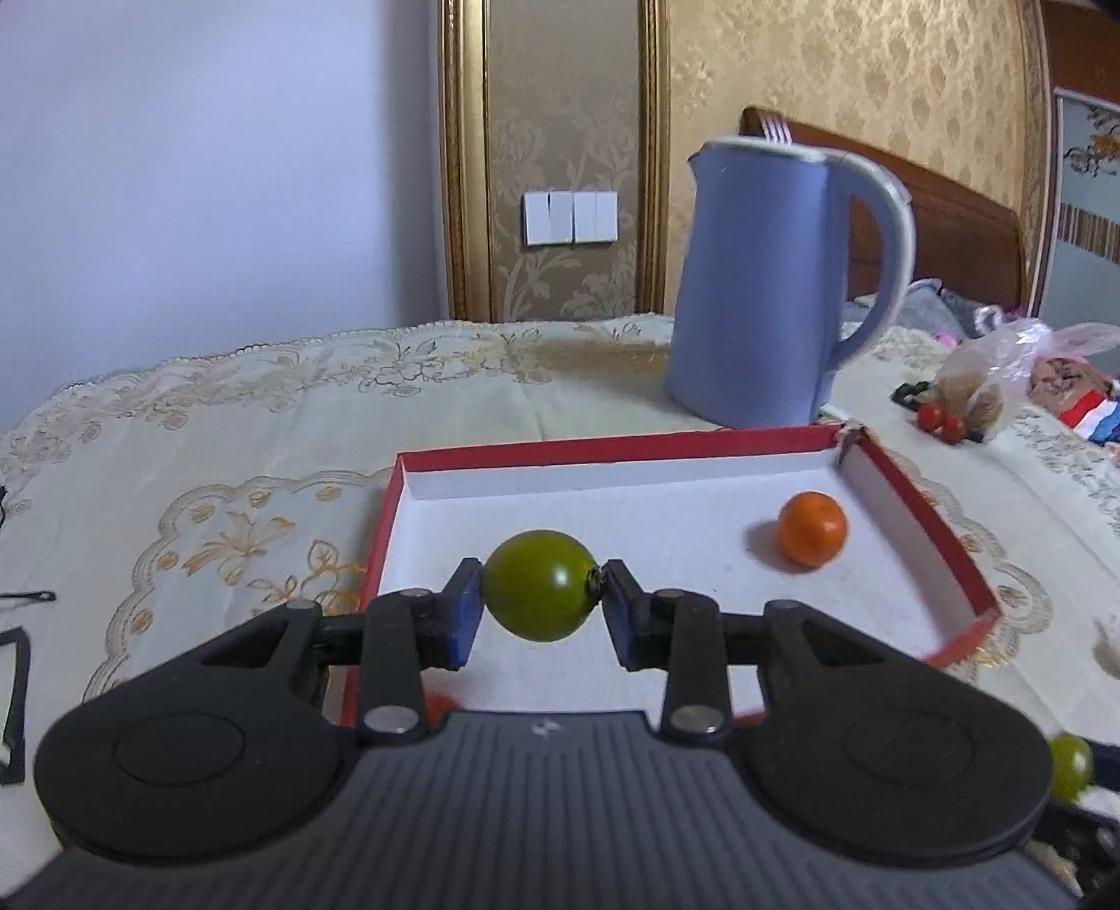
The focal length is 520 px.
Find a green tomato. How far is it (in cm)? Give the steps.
Position in the image: (538, 579)
Endpoints: (535, 530), (543, 641)
Span in the image = √((543 - 535)² + (641 - 530)²) = 111 px
Real span ≈ 3.1 cm
Distance = focal length · real span / span in the image = 520 · 3.1 / 111 = 14.5 cm
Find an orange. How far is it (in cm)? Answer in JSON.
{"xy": [810, 523], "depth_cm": 25.6}
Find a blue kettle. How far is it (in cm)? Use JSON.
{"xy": [756, 355], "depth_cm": 37.5}
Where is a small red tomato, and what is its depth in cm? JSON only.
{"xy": [931, 415], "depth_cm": 39.6}
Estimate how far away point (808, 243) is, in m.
0.333
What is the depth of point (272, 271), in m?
0.770
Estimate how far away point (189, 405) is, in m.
0.445
